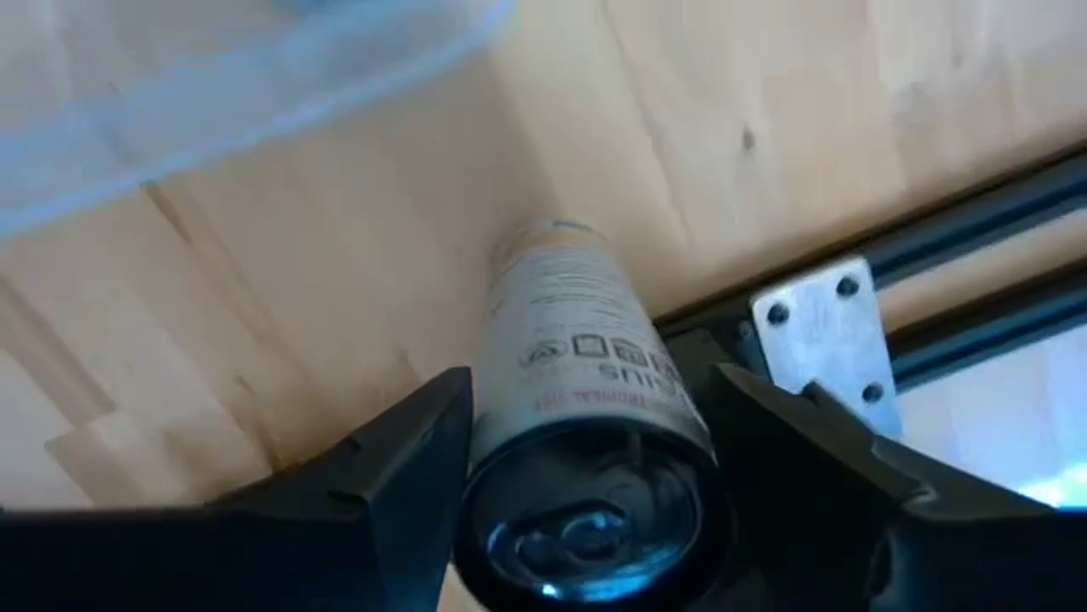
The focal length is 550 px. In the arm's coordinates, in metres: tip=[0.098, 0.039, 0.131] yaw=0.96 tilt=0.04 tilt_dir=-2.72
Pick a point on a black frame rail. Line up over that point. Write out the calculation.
Black frame rail: pixel (1002, 325)
Going straight down, the gripper lands at: (597, 401)
Error right in the image ~ 0.195 m
Error up in the image ~ -0.038 m (measured in the arm's xy plane; from this camera angle, the point appears above the landing spot)
Image right, in the arm's axes = (cos(yaw), sin(yaw)) = (cos(0.96), sin(0.96)) = (0.574, 0.819)
Image up, in the arm's axes = (-sin(yaw), cos(yaw)) = (-0.819, 0.574)
Move = error right * image right + error up * image up = 0.195 * (0.574, 0.819) + (-0.038) * (-0.819, 0.574) = (0.143, 0.138) m
Goal = tip + move = (0.098, 0.039) + (0.143, 0.138) = (0.241, 0.177) m
Distance to move = sqrt(0.143**2 + 0.138**2) = 0.199 m
Lined up before the move (within 0.02 m)? 0.199 >= 0.02, so no
